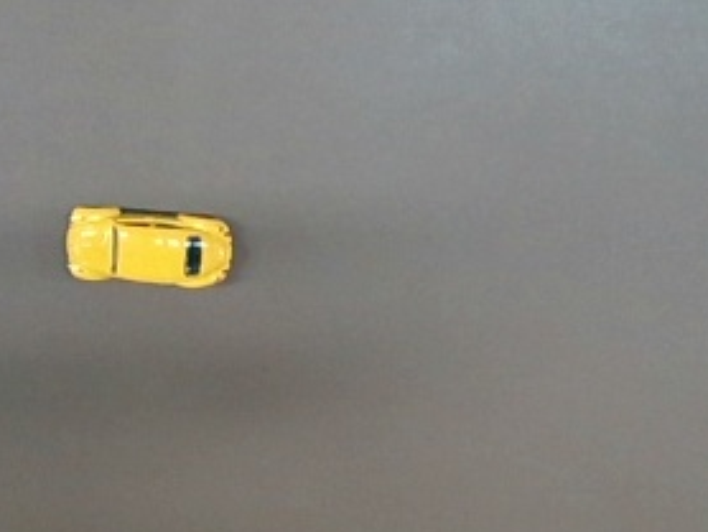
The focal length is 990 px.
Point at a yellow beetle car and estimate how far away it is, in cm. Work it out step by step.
Pixel: (113, 243)
Endpoints: (66, 240), (231, 254)
Apparent size = √((231 - 66)² + (254 - 240)²) = 166 px
Actual size ≈ 10.4 cm
Distance = focal length × actual size / apparent size = 990 × 10.4 / 166 = 62.0 cm
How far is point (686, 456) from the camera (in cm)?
64.9
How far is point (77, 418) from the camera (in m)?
0.67
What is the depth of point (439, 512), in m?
0.67
